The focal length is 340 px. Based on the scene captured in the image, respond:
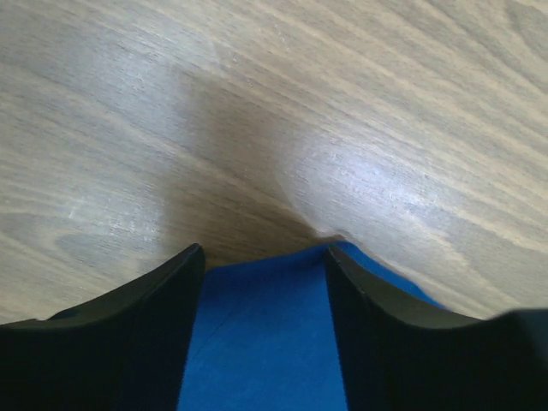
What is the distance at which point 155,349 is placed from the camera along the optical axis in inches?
3.55

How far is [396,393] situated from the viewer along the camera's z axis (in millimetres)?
64

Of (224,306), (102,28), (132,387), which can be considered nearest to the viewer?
(132,387)

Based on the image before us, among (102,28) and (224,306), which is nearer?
(102,28)

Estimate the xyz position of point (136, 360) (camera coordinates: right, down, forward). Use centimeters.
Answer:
(-3.3, 3.6, 7.9)

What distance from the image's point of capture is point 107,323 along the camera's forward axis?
0.218 feet

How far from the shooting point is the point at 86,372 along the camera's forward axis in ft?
0.19

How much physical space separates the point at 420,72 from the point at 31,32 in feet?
0.51

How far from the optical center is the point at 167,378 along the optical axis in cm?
9.9

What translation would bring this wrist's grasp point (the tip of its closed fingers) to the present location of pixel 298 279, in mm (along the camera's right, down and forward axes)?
(17, 15, 13)

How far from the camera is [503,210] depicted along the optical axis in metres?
0.17

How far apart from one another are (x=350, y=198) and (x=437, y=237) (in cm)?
5.3

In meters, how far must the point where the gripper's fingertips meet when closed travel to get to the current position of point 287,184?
0.03

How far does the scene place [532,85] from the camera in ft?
0.50

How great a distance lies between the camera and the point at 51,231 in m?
0.14

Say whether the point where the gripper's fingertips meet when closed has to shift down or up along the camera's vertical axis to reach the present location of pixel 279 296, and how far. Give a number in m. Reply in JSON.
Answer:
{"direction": "down", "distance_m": 0.024}

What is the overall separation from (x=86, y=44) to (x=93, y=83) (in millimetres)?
14

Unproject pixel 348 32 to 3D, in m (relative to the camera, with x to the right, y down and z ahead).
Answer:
(0.029, -0.072, 0.136)

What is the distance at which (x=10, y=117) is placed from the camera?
12.8cm

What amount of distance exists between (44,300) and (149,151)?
0.08 meters

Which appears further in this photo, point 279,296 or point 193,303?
point 279,296

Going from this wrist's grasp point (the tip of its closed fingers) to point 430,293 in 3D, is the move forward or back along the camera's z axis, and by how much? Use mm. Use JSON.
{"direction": "forward", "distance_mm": 29}

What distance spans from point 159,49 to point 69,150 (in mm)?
54

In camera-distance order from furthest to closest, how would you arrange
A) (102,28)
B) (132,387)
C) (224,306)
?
(224,306) > (102,28) > (132,387)

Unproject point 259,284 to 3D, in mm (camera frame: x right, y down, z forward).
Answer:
(-8, 36, 161)

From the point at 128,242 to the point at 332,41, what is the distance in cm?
12.2
